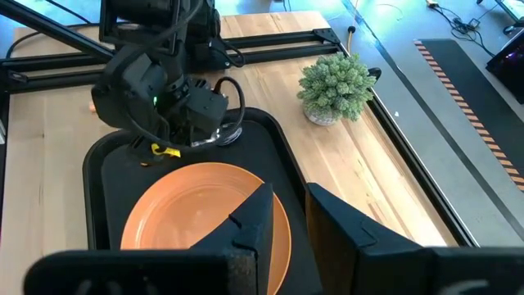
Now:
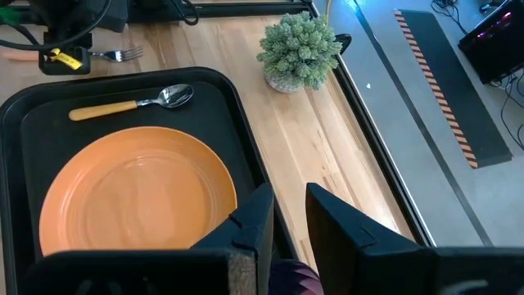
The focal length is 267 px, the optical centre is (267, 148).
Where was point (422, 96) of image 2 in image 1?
[455, 120]
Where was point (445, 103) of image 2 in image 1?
[481, 126]
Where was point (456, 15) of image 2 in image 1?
[479, 39]
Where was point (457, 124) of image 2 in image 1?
[498, 147]
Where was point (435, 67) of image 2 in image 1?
[464, 91]
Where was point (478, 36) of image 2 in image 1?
[507, 57]
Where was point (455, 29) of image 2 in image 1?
[480, 52]
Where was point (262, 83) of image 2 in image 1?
[302, 118]
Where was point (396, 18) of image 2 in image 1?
[417, 47]
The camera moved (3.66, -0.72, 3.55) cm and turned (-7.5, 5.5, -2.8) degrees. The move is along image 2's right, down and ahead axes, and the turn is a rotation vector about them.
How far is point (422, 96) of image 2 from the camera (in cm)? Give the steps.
In image 1: (455, 120)
Lens distortion: small
Without the rotation = (455, 120) rotated by (7.5, -5.5, 2.8) degrees = (424, 95)
Disparity in x = 424 - 422 = 2 px, too small to triangulate
Estimated depth ~ 198.5 cm
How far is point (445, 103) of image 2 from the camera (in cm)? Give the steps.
In image 1: (481, 126)
Lens distortion: small
Without the rotation = (481, 126) rotated by (7.5, -5.5, 2.8) degrees = (446, 102)
Disparity in x = 446 - 445 = 1 px, too small to triangulate
Estimated depth ~ 202.7 cm
